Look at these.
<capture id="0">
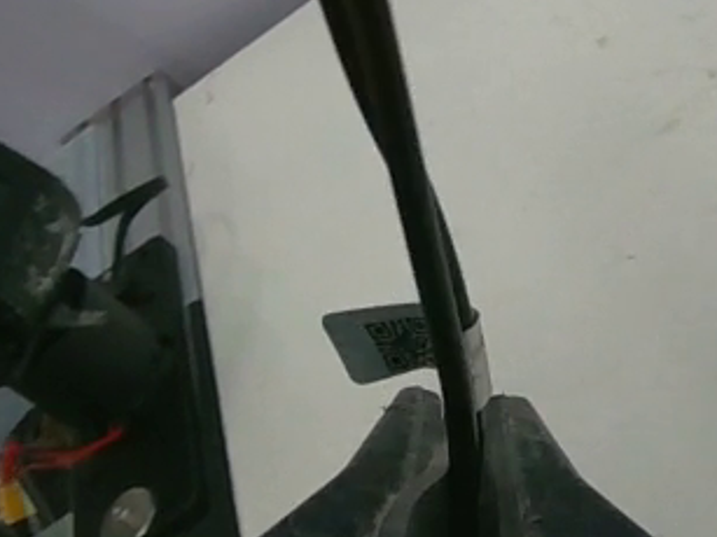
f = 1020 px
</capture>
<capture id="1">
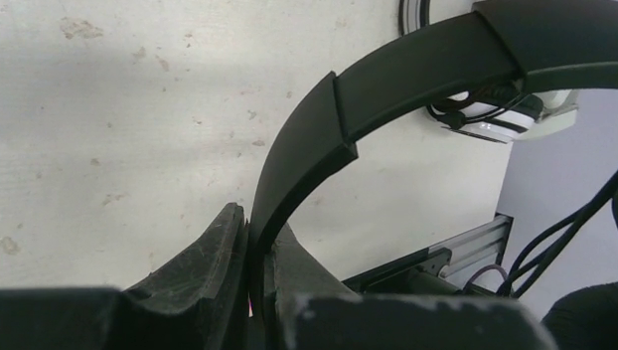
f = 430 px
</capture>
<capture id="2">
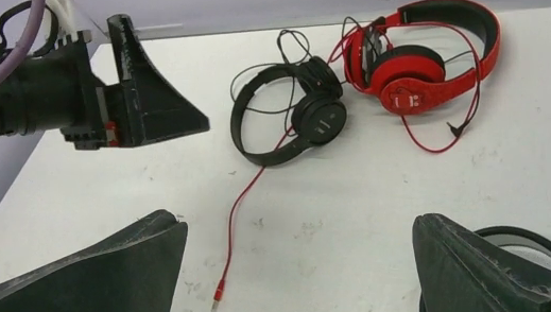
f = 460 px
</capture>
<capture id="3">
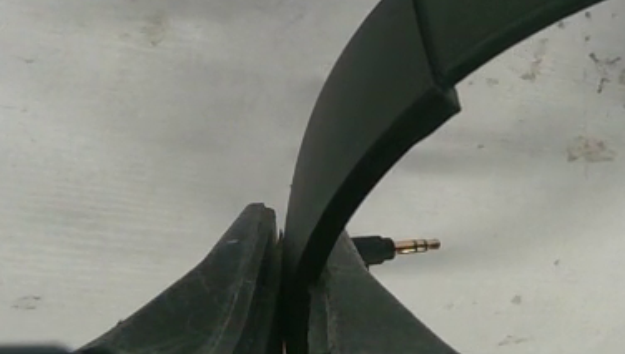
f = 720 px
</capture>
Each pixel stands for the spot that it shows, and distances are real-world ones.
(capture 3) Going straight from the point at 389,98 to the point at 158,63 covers 12.2 cm.
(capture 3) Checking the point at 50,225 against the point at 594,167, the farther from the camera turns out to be the point at 594,167.
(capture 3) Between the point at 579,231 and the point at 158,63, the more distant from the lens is the point at 579,231.
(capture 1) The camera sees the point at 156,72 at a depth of 25.2 cm.
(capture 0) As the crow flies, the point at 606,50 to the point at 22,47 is 41.4 cm.
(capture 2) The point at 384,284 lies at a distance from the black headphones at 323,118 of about 21.3 cm.
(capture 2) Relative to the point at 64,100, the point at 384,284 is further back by 11.2 cm.
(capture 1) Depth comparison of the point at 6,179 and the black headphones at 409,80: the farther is the point at 6,179.
